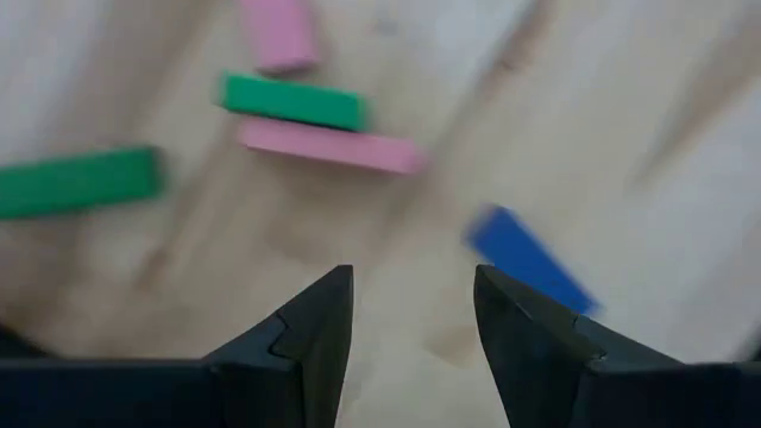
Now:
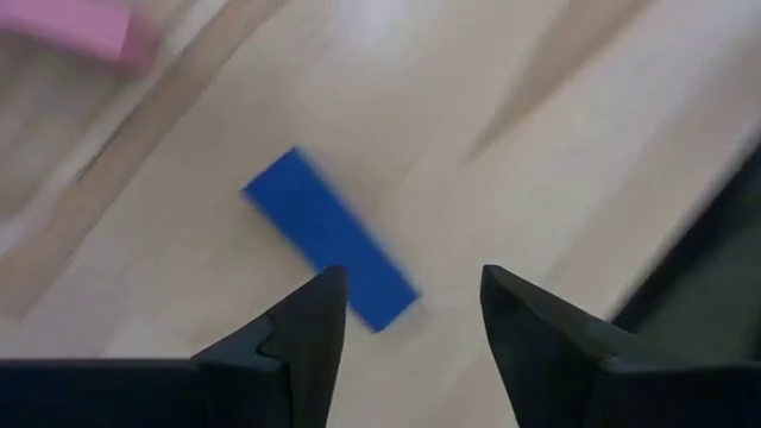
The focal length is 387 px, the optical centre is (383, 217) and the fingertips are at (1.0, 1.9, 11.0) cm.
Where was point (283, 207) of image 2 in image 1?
[496, 248]
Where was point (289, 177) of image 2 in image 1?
[500, 228]
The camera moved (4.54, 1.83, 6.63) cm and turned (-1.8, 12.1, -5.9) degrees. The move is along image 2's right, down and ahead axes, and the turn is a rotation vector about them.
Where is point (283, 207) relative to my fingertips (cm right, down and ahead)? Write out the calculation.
Same point in image 1: (496, 248)
Lens distortion: small
Without the rotation = (496, 248) rotated by (1.8, -12.1, 5.9) degrees = (408, 242)
Disparity in x = 408 - 283 = 125 px
Pixels from centre = 408 - 383 = 25 px
Depth = (focal length · move right - pixels from centre · move ahead) / disparity = (387 · 4.54 - 25 · 6.63) / 125 = (1756.98 - 165.75) / 125 = 1591.23 / 125 = 12.7 cm
Right of the camera = (x - centre x) · depth / focal length = (283 - 383) · 12.7 / 387 = -3.3 cm
Down from the camera = (y - centre y) · depth / focal length = (207 - 217) · 12.7 / 387 = -0.3 cm
Offset = (right, down, depth) - fingertips = (-3.3, -0.3, 12.7) - (1.0, 1.9, 11.0) = (-4.3, -2.2, 1.7) cm
If I closed now, would that point be between the fingertips? no
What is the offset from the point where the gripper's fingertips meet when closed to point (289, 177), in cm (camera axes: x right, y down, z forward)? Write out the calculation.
Same point in image 1: (500, 228)
Lens distortion: small
Without the rotation = (500, 228) rotated by (1.8, -12.1, 5.9) degrees = (414, 223)
Disparity in x = 414 - 289 = 125 px
Pixels from centre = 414 - 383 = 31 px
Depth = (focal length · move right - pixels from centre · move ahead) / disparity = (387 · 4.54 - 31 · 6.63) / 125 = (1756.98 - 205.53) / 125 = 1551.45 / 125 = 12.4 cm
Right of the camera = (x - centre x) · depth / focal length = (289 - 383) · 12.4 / 387 = -3.0 cm
Down from the camera = (y - centre y) · depth / focal length = (177 - 217) · 12.4 / 387 = -1.3 cm
Offset = (right, down, depth) - fingertips = (-3.0, -1.3, 12.4) - (1.0, 1.9, 11.0) = (-4.0, -3.2, 1.4) cm
If I closed now, would that point be between the fingertips? no
